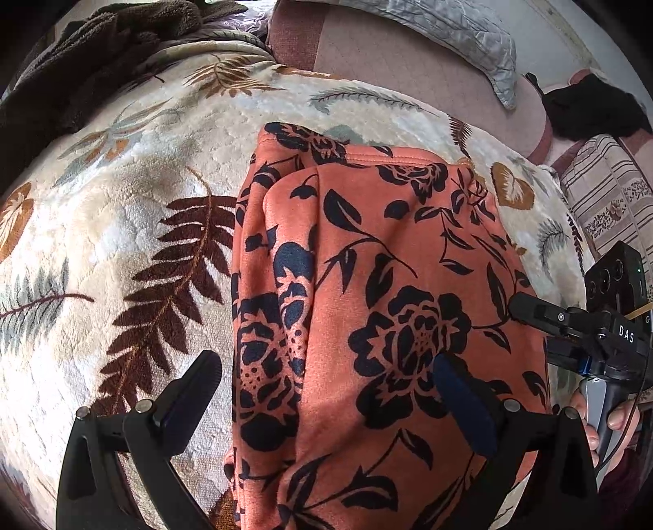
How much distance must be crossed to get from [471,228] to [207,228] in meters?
0.193

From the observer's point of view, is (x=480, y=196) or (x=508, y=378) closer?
(x=508, y=378)

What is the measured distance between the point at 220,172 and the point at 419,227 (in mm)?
159

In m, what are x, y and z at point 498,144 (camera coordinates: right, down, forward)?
(0.399, -0.315, 0.409)

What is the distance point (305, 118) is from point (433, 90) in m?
0.348

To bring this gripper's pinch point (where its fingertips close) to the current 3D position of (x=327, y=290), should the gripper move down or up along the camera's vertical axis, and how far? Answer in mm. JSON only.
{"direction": "up", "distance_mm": 31}

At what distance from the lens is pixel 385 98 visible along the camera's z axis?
323mm

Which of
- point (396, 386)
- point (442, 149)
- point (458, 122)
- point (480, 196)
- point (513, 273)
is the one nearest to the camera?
point (396, 386)

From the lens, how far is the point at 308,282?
0.325 ft

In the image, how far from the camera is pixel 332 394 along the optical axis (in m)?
0.086

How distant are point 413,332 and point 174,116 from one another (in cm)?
28.6

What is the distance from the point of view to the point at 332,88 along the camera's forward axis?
0.295 meters

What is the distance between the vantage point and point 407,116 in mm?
306

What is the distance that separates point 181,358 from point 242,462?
0.229 ft

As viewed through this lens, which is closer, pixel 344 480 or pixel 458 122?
pixel 344 480

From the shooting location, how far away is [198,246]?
0.487 feet

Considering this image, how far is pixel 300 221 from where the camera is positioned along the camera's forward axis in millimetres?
111

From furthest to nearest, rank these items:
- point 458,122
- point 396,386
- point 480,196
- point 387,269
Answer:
point 458,122, point 480,196, point 387,269, point 396,386

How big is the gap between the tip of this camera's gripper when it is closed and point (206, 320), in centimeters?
7.0

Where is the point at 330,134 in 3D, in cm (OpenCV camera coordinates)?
(0.5, -15.6, 23.5)

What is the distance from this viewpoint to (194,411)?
76 mm

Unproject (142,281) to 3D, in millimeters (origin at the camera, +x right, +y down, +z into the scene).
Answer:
(-112, 1, 123)

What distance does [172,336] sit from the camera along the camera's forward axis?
121mm

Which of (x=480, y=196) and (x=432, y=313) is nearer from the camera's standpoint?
(x=432, y=313)

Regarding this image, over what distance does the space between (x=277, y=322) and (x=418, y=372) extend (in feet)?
0.220

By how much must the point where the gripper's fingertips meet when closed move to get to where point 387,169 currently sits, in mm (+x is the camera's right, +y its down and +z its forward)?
(41, -108, 19)

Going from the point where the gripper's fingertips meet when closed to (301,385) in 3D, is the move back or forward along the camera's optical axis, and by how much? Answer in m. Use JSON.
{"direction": "back", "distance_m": 0.040}
